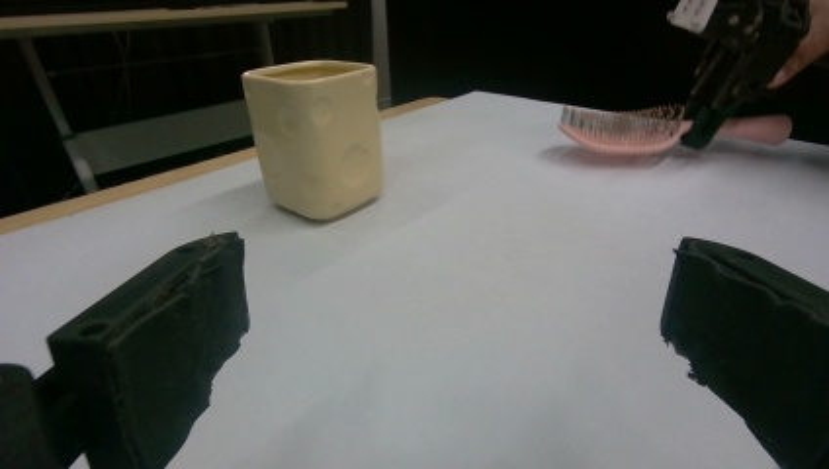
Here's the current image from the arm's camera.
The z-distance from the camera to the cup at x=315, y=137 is 11.8 inches.
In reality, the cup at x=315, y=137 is 3.8 inches wide.
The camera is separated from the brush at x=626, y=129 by 17.1 inches.
